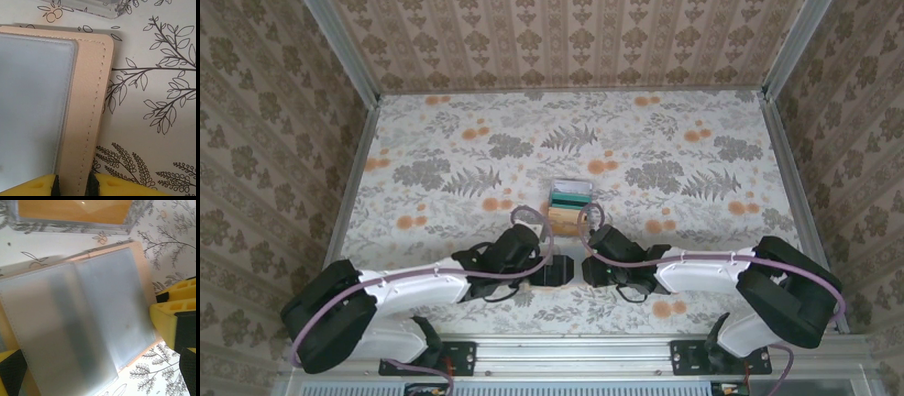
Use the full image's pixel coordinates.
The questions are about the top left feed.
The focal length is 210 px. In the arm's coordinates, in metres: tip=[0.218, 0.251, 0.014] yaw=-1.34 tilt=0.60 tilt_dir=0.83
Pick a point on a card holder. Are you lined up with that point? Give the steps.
Card holder: at (8, 110)
Spot straight below the gripper: (75, 183)
Gap right in the image ≈ -0.032 m
Gap up in the image ≈ 0.034 m
Image right, in the arm's axes = (cos(yaw), sin(yaw)) = (cos(-1.34), sin(-1.34)) = (0.229, -0.973)
Image up, in the arm's axes = (-sin(yaw), cos(yaw)) = (0.973, 0.229)
Move = gap right * image right + gap up * image up = -0.032 * (0.229, -0.973) + 0.034 * (0.973, 0.229) = (0.026, 0.039) m
New position = tip + move = (0.218, 0.251) + (0.026, 0.039) = (0.244, 0.290) m
Length of the move = sqrt(0.026^2 + 0.039^2) = 0.047 m
Lined up (within 0.02 m)? 0.047 >= 0.02, so no
